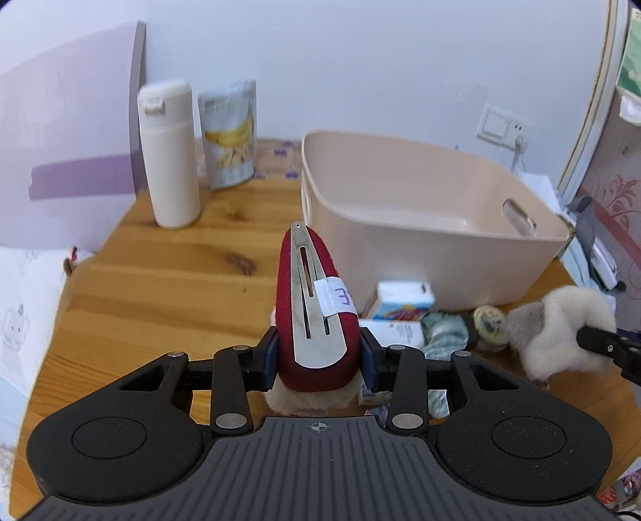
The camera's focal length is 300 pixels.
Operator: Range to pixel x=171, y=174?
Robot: 302 mm.
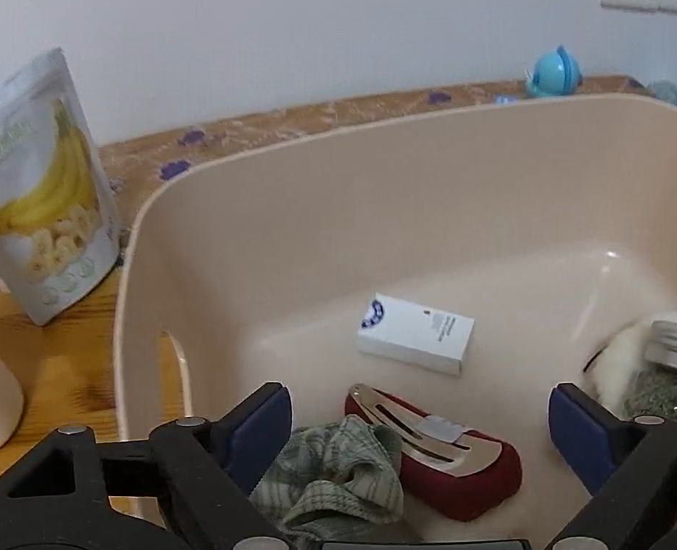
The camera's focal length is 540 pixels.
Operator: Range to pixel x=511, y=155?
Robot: 282 mm.
